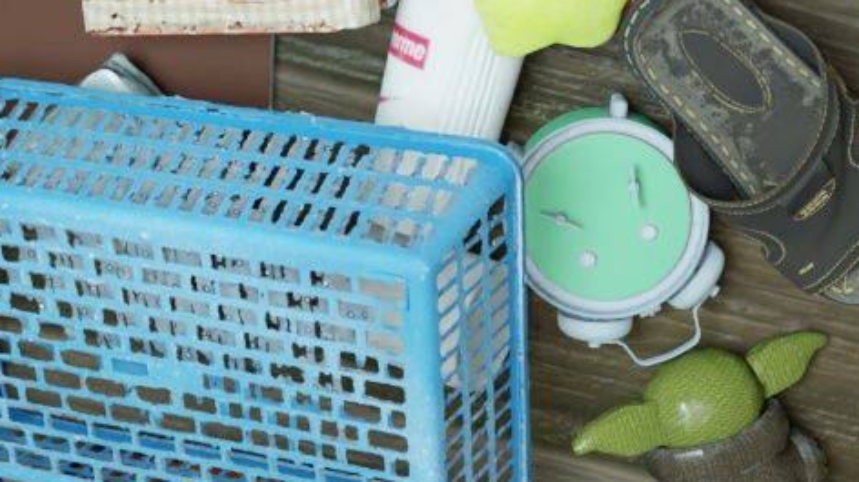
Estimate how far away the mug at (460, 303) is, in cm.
102.3
